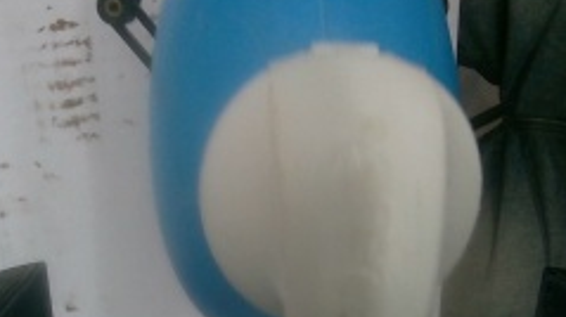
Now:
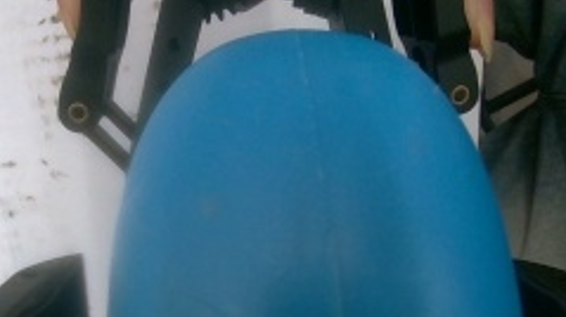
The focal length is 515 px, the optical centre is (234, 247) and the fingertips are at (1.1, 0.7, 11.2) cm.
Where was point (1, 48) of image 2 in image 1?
[0, 53]
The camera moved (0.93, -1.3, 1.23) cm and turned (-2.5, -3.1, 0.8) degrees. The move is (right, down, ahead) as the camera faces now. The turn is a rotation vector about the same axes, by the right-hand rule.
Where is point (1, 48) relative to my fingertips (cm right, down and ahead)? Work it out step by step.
Same point in image 1: (0, 53)
Lens distortion: small
With the camera's turn undone = (0, 53) rotated by (2.5, 3.1, -0.8) degrees = (26, 35)
Parallax in x = 26 - 1 = 25 px
Pixels from centre = 26 - 234 = -208 px
Depth = (focal length * move right - pixels from centre * move ahead) / parallax = (515 * 0.93 - (-208) * 1.23) / 25 = (478.95 - (-255.84)) / 25 = 734.79 / 25 = 29.4 cm
Right of the camera ~ -13.5 cm
Down from the camera ~ -11.5 cm
From the fingertips = (right, down, depth) - fingertips = (-13.5, -11.5, 29.4) - (1.1, 0.7, 11.2) = (-14.6, -12.2, 18.2) cm
Would the fingertips close on that exact spot? no
